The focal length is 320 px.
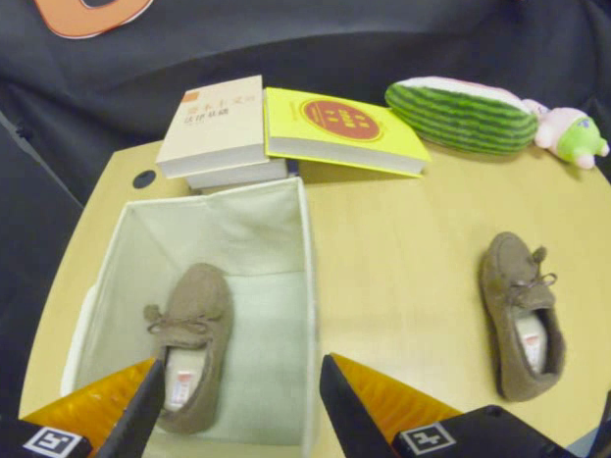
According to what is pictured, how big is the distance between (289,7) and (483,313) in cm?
70.8

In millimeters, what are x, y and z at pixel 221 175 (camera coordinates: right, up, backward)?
(-124, 95, -466)

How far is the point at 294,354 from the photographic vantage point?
0.346 m

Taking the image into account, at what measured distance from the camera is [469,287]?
0.378m

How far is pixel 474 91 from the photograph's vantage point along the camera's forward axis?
0.456 m

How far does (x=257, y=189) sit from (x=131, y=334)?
213 mm

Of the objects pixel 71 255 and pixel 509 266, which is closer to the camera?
pixel 509 266

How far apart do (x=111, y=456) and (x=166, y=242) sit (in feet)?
1.081

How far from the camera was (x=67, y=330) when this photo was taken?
15.42 inches

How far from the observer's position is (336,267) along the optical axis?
1.387 feet

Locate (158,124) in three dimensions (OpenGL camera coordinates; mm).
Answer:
(-347, 304, -692)

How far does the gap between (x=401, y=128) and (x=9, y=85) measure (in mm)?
929

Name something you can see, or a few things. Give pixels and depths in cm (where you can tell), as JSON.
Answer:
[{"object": "fabric storage box", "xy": [302, 272]}, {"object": "watermelon plushie", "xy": [464, 115], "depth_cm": 46.6}, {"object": "wooden table", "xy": [405, 272], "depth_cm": 40.5}]

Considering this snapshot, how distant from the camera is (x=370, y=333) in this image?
14.06 inches

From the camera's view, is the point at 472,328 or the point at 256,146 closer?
the point at 472,328

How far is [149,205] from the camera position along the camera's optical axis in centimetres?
30.1

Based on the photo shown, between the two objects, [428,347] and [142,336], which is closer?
[142,336]

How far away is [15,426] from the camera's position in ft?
0.151
